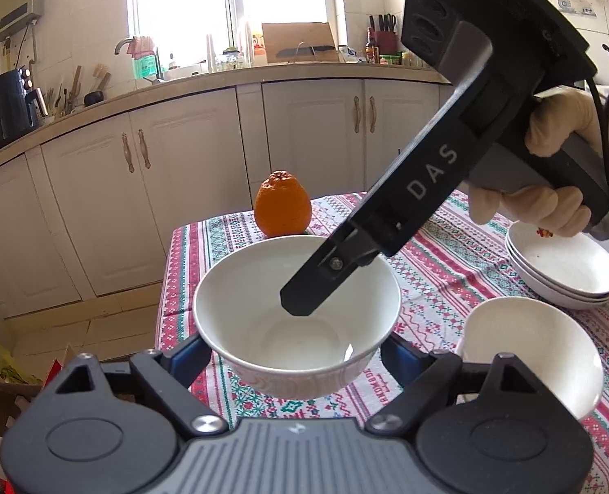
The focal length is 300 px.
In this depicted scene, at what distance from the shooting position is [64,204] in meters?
0.867

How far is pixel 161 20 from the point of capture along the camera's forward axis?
3.627 ft

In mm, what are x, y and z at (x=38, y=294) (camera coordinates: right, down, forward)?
(-1188, 194, 962)

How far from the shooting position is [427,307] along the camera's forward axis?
29.2 cm

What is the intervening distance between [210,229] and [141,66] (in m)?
1.219

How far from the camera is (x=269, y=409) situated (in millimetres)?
205

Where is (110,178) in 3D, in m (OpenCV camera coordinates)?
(-0.683, -0.251, 0.900)

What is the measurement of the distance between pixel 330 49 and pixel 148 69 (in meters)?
0.882

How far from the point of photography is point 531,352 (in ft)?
0.595

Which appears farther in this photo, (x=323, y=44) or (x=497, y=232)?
(x=323, y=44)

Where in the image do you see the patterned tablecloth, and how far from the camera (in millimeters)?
(443, 270), 347 millimeters

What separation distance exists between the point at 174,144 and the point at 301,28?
3.038 feet

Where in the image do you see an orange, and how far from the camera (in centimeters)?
(283, 205), 39.9 centimeters

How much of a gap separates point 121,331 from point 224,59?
4.163ft

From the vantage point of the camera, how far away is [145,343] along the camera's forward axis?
100.3 centimetres

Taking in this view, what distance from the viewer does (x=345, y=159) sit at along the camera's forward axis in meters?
1.153

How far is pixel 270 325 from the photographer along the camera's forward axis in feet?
0.598

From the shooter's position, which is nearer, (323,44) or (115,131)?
(115,131)

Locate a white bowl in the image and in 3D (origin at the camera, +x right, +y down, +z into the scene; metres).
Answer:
(306, 338), at (0.001, 0.055, 0.176)

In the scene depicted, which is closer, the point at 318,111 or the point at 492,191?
the point at 492,191
